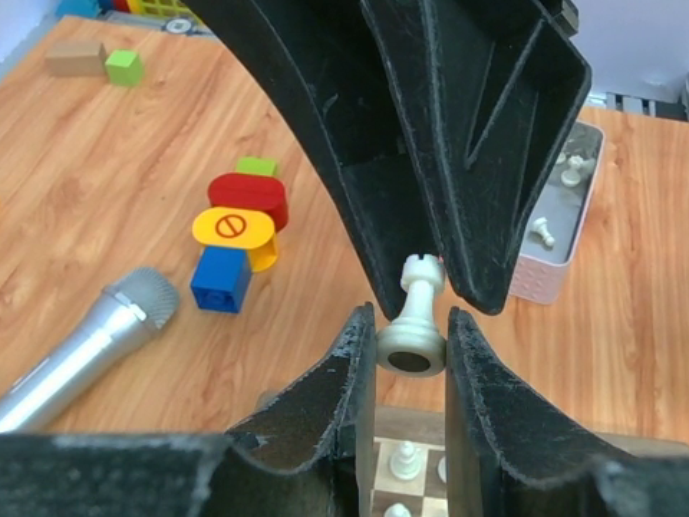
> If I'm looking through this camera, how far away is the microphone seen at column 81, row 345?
Its depth is about 43.4 cm.
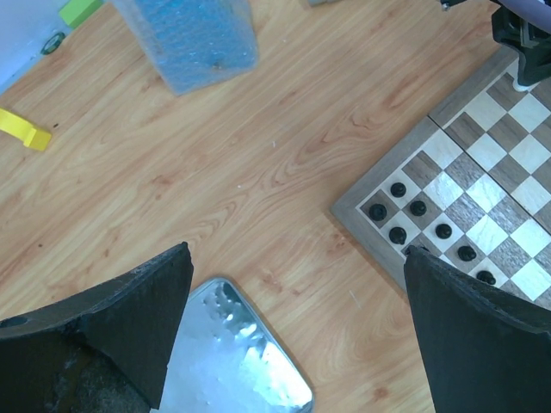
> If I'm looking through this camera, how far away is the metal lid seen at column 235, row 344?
Its depth is about 42.7 cm.
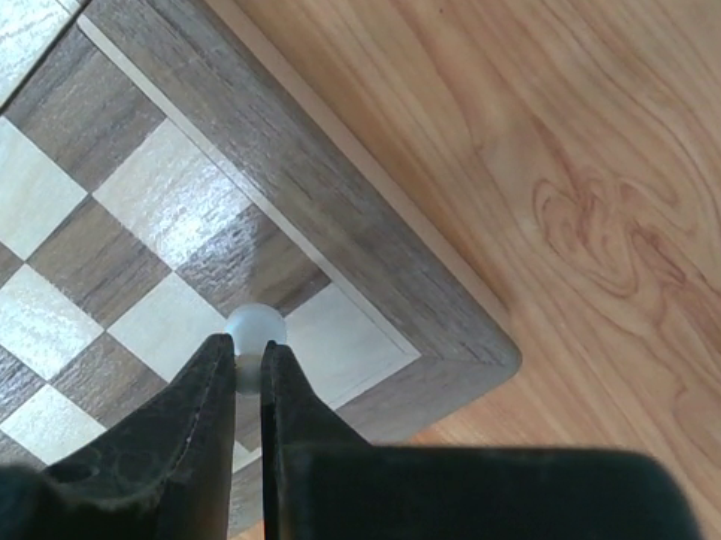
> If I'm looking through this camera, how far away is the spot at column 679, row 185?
Its depth is about 18.2 cm.
